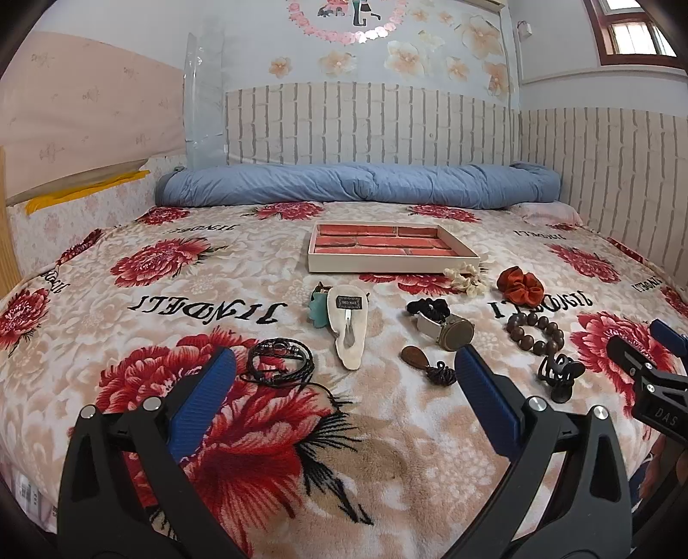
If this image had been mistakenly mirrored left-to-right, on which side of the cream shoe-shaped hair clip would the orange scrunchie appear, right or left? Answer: left
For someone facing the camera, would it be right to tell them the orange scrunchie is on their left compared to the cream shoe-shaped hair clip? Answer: yes
